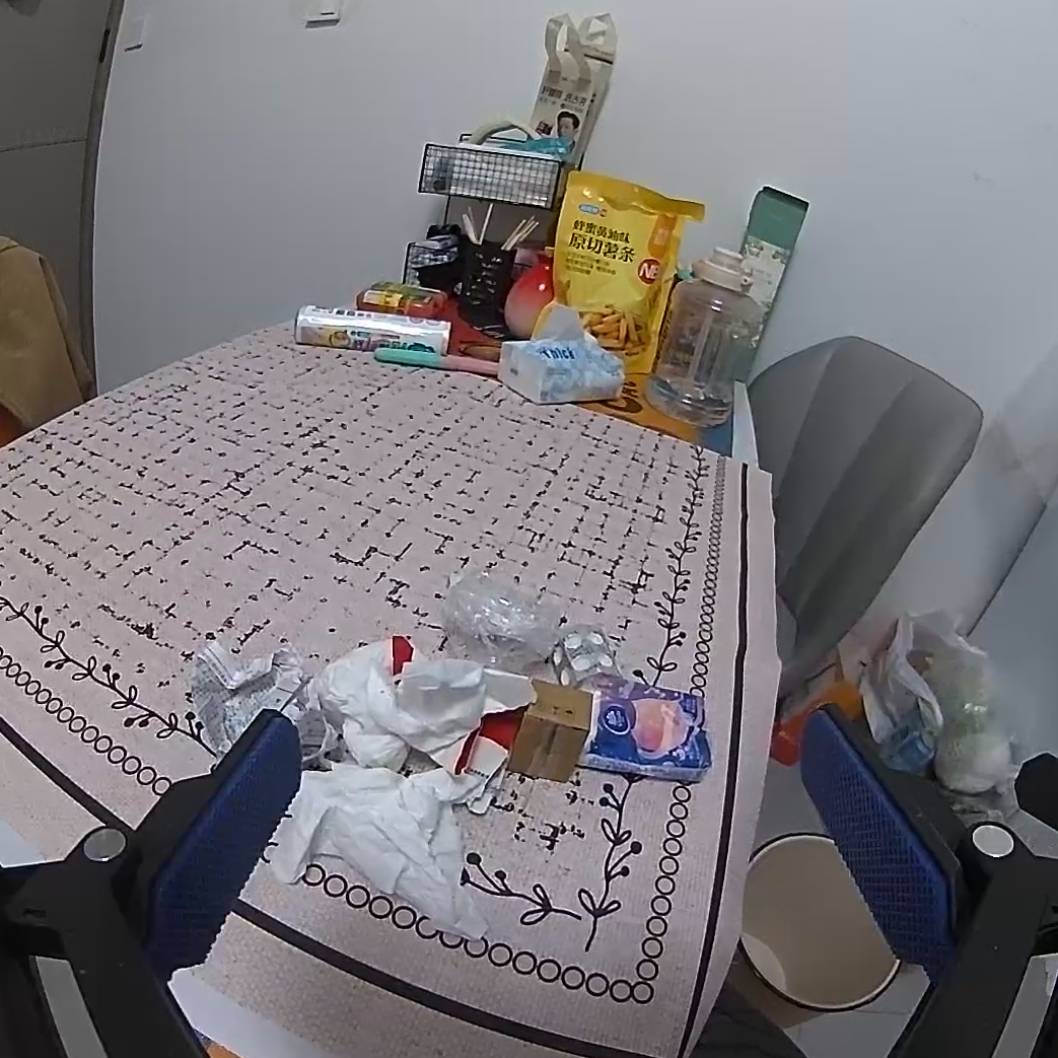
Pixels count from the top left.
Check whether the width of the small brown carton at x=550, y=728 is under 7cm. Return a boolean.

True

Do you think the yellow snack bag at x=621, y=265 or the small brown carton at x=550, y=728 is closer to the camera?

The small brown carton is nearer.

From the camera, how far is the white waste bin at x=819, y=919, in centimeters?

About 68.7cm.

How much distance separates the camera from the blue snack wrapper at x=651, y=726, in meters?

I'd say 0.332m.

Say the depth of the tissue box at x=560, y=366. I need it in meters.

That's 0.719m.

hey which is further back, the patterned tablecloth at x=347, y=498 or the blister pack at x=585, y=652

The patterned tablecloth is the more distant one.

